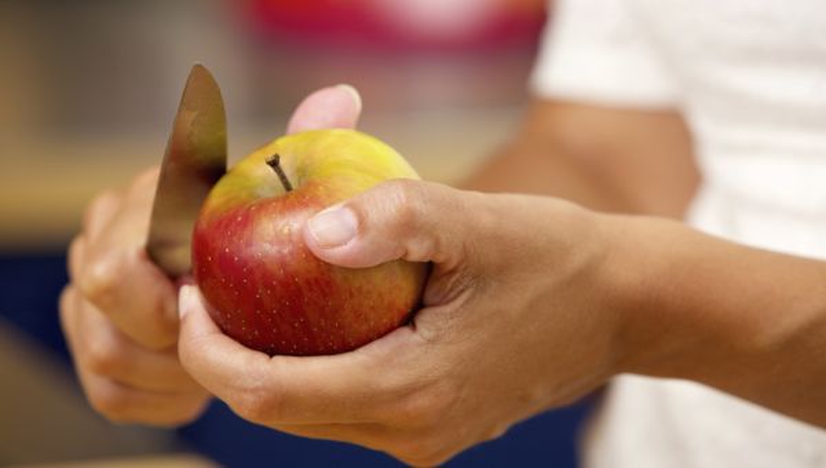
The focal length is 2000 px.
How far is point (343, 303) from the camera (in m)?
0.656
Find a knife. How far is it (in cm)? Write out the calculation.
Location: (187, 172)
Endpoints: (165, 271), (209, 73)
Span in the image = sqrt((209 - 165)**2 + (271 - 73)**2) = 203 px
Actual span ~ 7.2 cm
Distance = focal length * actual span / span in the image = 2000 * 7.2 / 203 = 70.9 cm
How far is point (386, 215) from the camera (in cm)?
61.8
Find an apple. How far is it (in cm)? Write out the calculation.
Location: (278, 256)
Endpoints: (298, 135), (298, 353)
Span in the image = 353 - 135 = 218 px
Actual span ~ 7.2 cm
Distance = focal length * actual span / span in the image = 2000 * 7.2 / 218 = 66.1 cm
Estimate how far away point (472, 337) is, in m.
0.650
